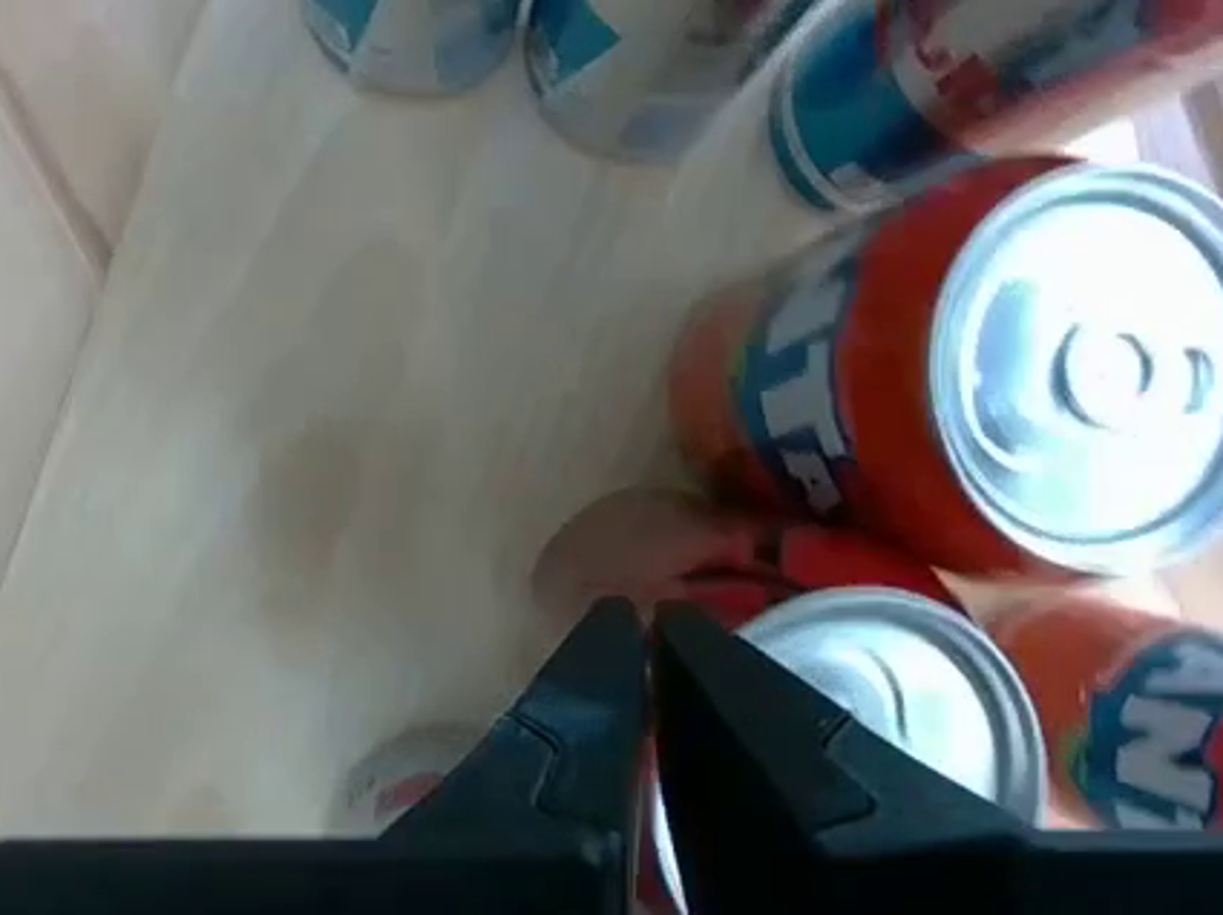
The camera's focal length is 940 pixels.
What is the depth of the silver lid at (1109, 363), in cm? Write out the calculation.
True size ≈ 5.4 cm
Opposite edges: (1007, 534), (1210, 196)
Apparent size = √((1210 − 1007)² + (534 − 196)²) = 394 px
Distance = focal length × true size ÷ apparent size = 940 × 5.4 ÷ 394 = 12.9 cm
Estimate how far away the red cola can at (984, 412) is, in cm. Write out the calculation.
True size ≈ 5.7 cm
Opposite edges: (984, 165), (984, 574)
Apparent size = 574 − 165 = 409 px
Distance = focal length × true size ÷ apparent size = 940 × 5.7 ÷ 409 = 13.1 cm
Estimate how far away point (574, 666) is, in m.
0.085
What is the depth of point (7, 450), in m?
0.260
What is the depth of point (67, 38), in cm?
25.6
